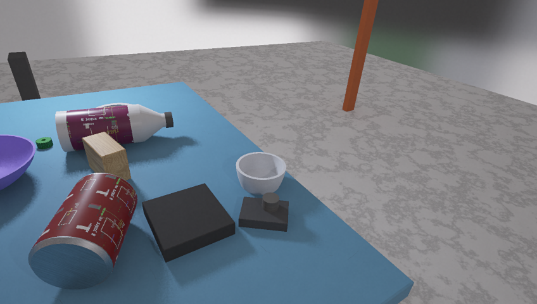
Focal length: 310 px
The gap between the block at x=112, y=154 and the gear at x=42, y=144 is 4.2 inches.
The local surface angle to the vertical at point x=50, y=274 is 0°.
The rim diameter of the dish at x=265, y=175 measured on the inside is 2.7 inches.
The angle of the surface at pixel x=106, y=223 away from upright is 41°.
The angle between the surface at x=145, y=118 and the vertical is 33°.
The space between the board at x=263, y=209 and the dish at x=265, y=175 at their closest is 0.8 inches.
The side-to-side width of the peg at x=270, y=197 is 0.9 inches.
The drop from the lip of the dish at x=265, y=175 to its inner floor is 1.0 inches.
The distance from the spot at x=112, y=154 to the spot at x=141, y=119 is 4.5 inches.
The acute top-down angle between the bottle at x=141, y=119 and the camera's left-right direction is 24°.
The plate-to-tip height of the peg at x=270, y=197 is 0.6 inches.
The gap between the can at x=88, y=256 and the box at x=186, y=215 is 0.3 inches.
